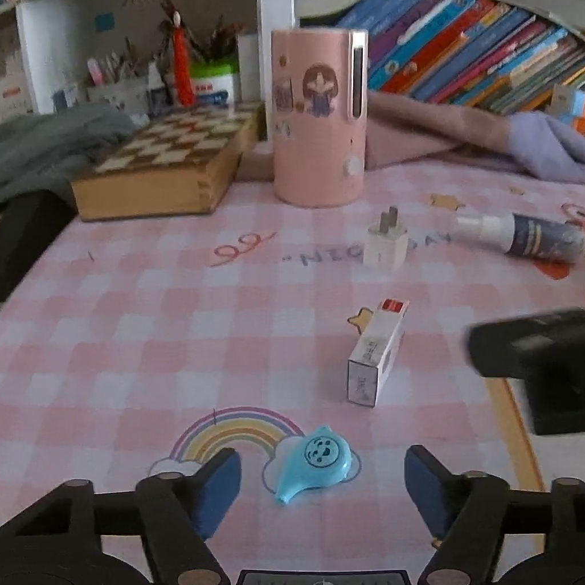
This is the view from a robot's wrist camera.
### If a camera held a short fixed distance away must tile images to capture a whole object, which of the blue teardrop-shaped toy or the pink cylinder at pixel 319,78 would need more tiles?
the pink cylinder

### Does the pink cylinder at pixel 319,78 fall short of being as close to the camera as the blue teardrop-shaped toy?
yes

### If the pink cylinder at pixel 319,78 were tagged 'small' and the blue teardrop-shaped toy tagged 'large', would the tags be wrong?
yes

